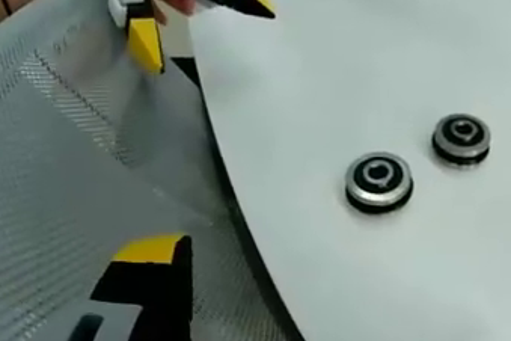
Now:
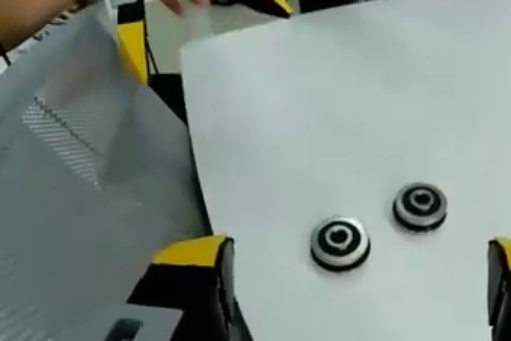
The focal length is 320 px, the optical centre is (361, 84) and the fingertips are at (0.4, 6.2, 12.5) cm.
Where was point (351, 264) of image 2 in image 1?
[392, 204]
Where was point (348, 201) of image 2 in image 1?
[382, 138]
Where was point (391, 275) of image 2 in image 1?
[433, 215]
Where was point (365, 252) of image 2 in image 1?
[408, 189]
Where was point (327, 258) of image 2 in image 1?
[366, 198]
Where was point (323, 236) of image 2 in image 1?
[360, 172]
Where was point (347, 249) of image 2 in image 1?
[387, 186]
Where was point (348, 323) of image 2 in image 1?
[394, 272]
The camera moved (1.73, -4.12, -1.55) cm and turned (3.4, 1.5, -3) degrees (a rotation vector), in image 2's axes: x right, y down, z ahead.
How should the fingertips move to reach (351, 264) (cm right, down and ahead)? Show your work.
Same point in image 1: (392, 204)
Lens distortion: too large to triangulate
Depth ≈ 20.0 cm
Right of the camera ≈ -0.7 cm
Down from the camera ≈ 12.7 cm
From the fingertips = (right, down, depth) - fingertips = (-0.7, 12.7, 20.0) - (0.4, 6.2, 12.5) = (-1.1, 6.5, 7.5) cm
Would closing now pinch that exact spot? no
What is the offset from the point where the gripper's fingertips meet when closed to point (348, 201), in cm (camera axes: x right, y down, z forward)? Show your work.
Same point in image 1: (382, 138)
Lens distortion: too large to triangulate
Depth ≈ 26.4 cm
Right of the camera ≈ -1.1 cm
Down from the camera ≈ 10.1 cm
From the fingertips = (right, down, depth) - fingertips = (-1.1, 10.1, 26.4) - (0.4, 6.2, 12.5) = (-1.5, 3.9, 13.9) cm
Would closing now pinch that exact spot? no
